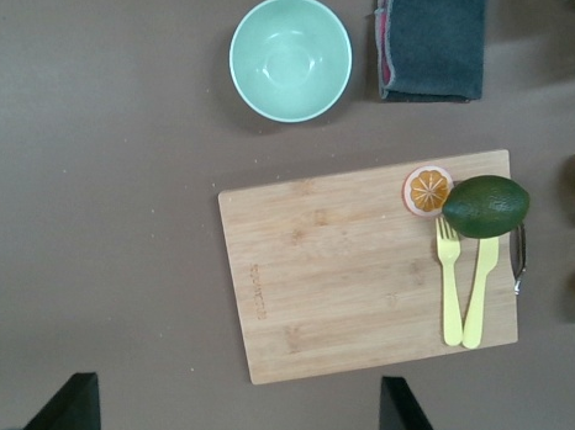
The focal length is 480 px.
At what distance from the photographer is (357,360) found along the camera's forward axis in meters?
0.578

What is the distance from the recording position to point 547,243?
0.576m

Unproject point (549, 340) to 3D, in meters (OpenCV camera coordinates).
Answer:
(0.328, 0.157, 0.601)

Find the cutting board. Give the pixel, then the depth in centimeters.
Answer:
(364,266), 55.4 centimeters

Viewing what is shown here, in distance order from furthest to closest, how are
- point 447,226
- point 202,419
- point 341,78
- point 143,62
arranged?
point 202,419, point 447,226, point 143,62, point 341,78

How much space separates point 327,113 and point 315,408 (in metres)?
0.364

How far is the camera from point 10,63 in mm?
502

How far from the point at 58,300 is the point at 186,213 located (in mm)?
186

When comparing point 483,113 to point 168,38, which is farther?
point 483,113

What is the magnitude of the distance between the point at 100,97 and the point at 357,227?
12.52 inches

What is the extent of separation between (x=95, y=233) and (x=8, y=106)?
167 millimetres

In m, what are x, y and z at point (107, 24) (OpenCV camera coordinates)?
(-0.191, -0.204, 0.500)

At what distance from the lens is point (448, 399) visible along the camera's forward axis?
60.9cm

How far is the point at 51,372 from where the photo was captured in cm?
57.3

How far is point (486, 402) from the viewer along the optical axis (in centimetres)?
61.3

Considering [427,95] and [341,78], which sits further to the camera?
[427,95]

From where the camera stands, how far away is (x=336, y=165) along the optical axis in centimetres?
54.4

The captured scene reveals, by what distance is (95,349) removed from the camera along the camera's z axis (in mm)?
571
